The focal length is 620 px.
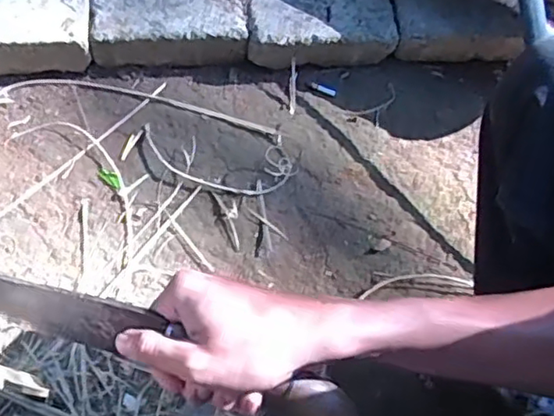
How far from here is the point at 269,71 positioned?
860 millimetres

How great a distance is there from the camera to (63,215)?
75.0cm

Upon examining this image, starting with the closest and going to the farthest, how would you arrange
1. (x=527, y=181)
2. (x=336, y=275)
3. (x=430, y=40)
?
(x=527, y=181), (x=336, y=275), (x=430, y=40)

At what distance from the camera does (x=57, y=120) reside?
798 mm

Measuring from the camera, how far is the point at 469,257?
2.578ft

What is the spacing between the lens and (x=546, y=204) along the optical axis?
42.5cm

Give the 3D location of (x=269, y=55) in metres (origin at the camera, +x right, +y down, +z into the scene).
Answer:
(-0.010, -0.211, 0.836)

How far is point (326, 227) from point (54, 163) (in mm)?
353

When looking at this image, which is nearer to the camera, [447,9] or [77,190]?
[77,190]

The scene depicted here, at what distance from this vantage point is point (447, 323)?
1.199 ft

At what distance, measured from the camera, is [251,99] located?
33.66 inches

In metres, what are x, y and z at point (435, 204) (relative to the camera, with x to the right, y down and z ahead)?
(0.204, -0.006, 0.806)

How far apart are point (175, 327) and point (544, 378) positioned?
0.22 meters

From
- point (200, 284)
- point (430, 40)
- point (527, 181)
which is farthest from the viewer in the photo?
point (430, 40)

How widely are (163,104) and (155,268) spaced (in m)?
0.23

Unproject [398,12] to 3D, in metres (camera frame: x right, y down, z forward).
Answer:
(0.171, -0.277, 0.852)

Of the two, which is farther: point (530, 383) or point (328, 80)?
point (328, 80)

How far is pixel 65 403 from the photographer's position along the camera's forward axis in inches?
25.58

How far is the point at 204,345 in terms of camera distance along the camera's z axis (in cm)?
35.1

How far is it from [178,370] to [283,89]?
56.6 cm

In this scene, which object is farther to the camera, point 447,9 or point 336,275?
point 447,9

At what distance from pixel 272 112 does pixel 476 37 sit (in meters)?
0.30

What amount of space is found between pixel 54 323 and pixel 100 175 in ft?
1.32
